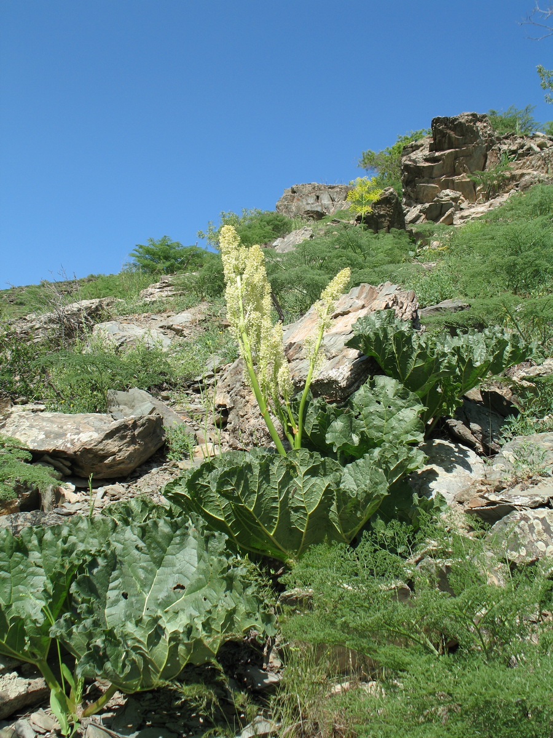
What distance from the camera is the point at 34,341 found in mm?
8258

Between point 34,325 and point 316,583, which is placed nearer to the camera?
point 316,583

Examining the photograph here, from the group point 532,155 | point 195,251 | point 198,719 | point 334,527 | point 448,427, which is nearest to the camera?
point 198,719

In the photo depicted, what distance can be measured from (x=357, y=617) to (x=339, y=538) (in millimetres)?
845

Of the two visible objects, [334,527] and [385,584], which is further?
[334,527]

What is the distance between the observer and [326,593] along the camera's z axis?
2.03 m

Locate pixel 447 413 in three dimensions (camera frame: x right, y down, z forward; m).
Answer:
(1.42, 0.37, 3.95)

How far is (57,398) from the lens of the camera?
610cm

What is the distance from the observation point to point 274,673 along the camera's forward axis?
92.6 inches

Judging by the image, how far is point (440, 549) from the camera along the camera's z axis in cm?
219

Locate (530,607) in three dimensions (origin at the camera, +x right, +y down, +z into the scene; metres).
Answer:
(0.96, 0.90, 1.79)

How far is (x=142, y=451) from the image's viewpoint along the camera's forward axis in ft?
14.9

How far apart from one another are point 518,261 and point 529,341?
2434mm

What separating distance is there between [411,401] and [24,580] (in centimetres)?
256

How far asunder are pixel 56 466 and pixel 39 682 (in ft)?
7.90

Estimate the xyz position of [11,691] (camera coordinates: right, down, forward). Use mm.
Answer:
(-1153, 1401, 2070)

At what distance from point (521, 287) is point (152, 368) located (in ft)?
18.2

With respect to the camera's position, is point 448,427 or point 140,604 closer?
point 140,604

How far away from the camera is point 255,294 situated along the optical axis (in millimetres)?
3348

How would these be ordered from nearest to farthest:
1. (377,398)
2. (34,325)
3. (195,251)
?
1. (377,398)
2. (34,325)
3. (195,251)

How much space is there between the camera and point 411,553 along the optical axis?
2553mm

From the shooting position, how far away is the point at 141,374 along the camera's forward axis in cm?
639

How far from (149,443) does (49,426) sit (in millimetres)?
942
